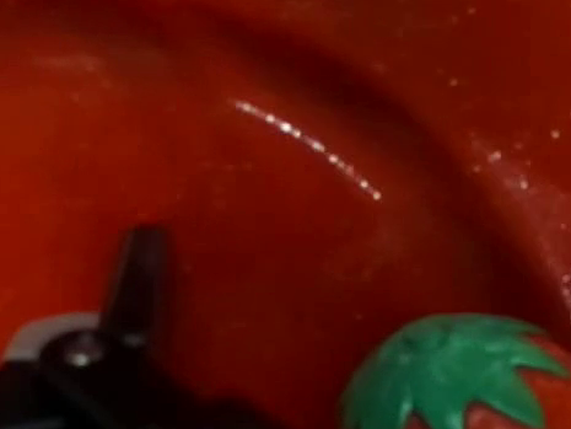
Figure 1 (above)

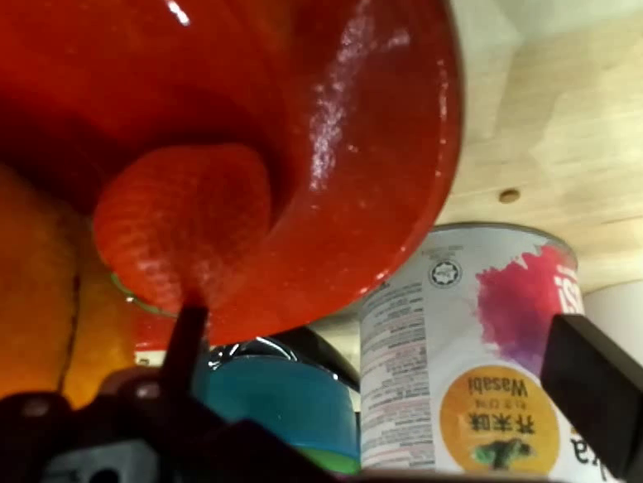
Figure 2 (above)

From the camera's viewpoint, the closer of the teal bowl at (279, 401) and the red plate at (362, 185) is the red plate.
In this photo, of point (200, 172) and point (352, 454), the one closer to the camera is point (200, 172).
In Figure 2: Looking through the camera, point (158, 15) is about 11.9 cm away.
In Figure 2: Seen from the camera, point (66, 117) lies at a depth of 14.4 cm.
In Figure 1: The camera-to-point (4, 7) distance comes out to 14.2 cm.
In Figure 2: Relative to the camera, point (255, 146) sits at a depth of 15.0 cm.
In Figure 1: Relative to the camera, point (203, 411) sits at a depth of 9.6 cm.
